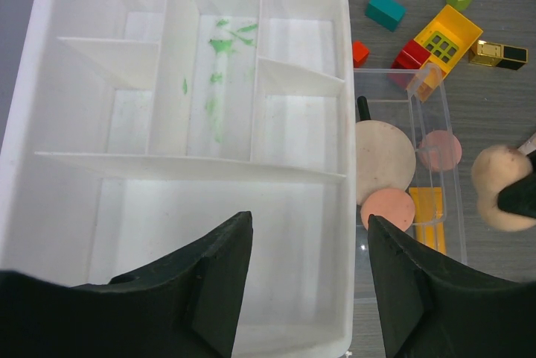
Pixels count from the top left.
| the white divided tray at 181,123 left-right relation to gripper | left |
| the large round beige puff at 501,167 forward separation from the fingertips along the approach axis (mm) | 42 |
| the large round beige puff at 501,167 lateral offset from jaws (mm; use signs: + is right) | +110 |
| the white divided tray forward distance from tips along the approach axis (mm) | 73 |
